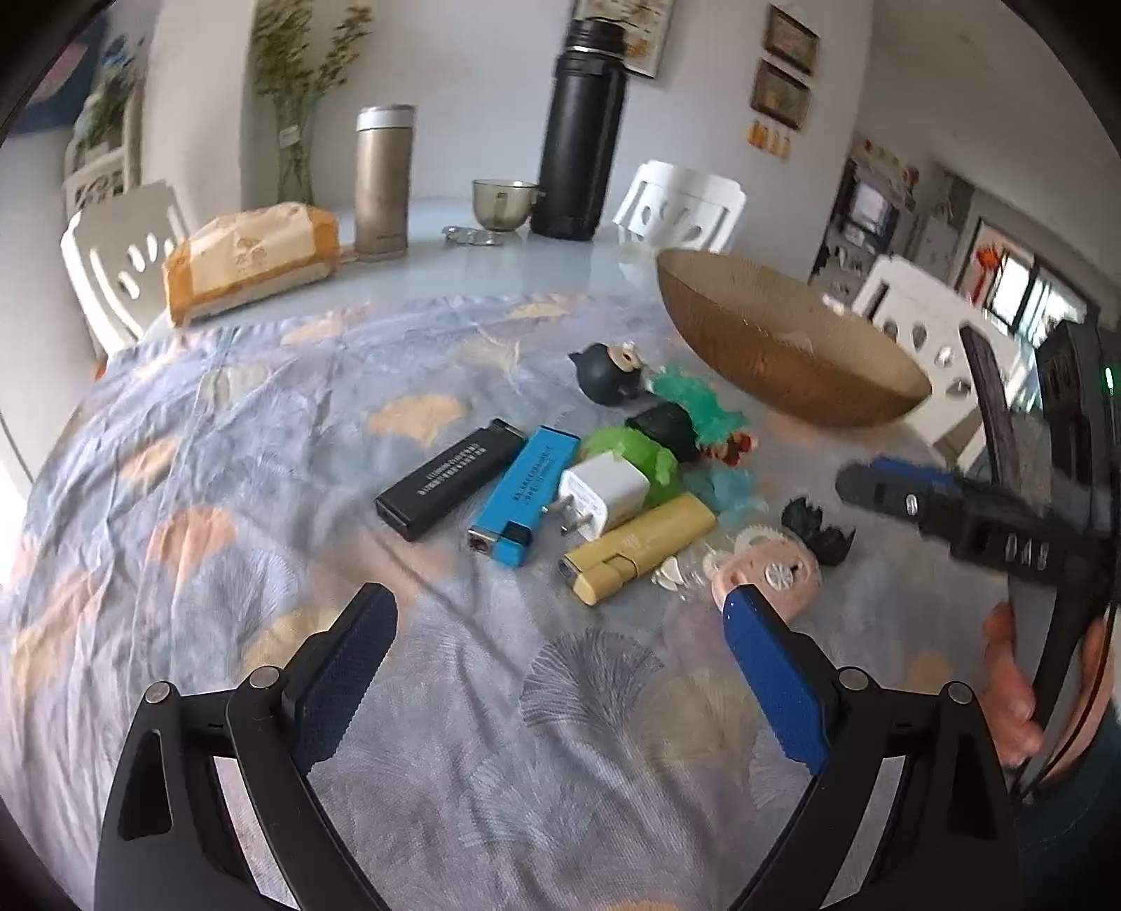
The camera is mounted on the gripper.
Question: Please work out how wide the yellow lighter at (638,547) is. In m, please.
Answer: Roughly 0.023 m

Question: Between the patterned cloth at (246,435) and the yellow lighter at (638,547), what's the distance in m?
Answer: Roughly 0.215 m

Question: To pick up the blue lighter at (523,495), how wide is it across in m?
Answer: Roughly 0.024 m

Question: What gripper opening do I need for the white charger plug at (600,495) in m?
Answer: Roughly 0.037 m

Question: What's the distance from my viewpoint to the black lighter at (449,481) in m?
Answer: Roughly 0.185 m

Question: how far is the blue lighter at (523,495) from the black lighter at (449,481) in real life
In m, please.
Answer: Roughly 0.033 m

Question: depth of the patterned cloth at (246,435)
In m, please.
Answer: Roughly 0.196 m

